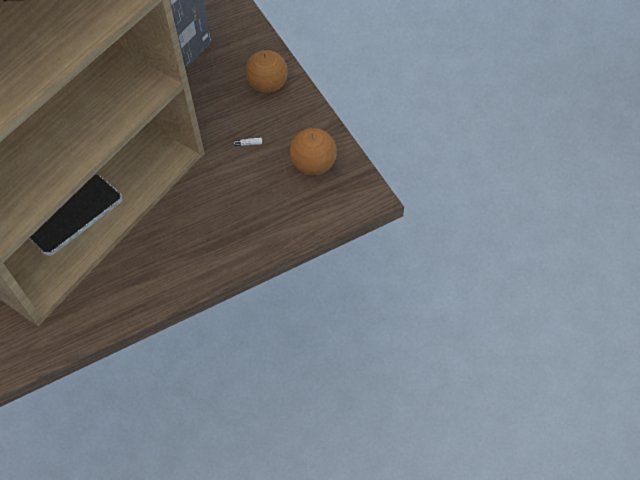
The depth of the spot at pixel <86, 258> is 1.160 m.
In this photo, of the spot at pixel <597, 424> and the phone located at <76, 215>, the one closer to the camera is the phone located at <76, 215>.
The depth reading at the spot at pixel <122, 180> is 1.234 m.
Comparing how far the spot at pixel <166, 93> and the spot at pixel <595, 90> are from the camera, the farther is the spot at pixel <595, 90>.
